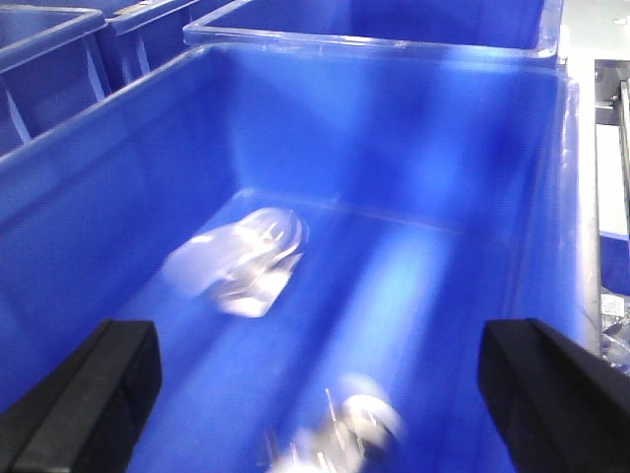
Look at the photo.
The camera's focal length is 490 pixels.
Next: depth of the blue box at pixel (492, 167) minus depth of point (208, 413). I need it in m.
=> 0.078 m
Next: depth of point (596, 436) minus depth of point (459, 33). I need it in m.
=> -0.696 m
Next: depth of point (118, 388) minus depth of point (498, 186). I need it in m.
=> -0.315 m
